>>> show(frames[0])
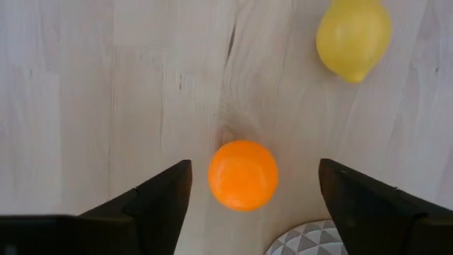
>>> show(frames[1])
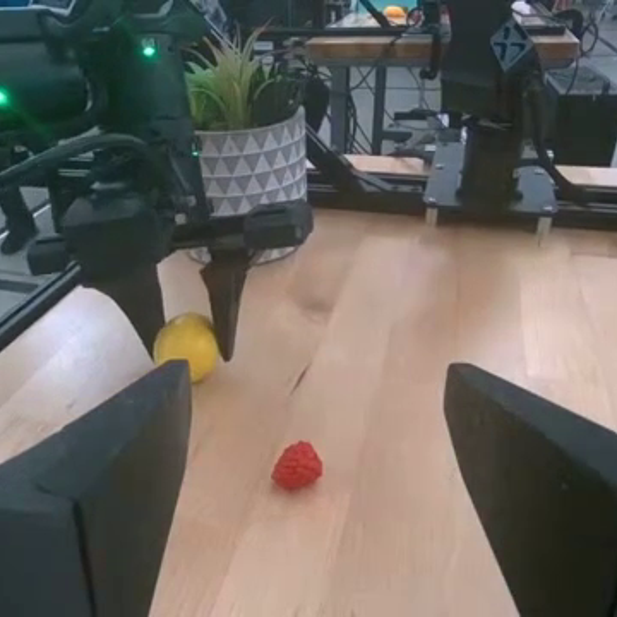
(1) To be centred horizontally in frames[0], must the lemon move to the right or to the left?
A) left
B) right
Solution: A)
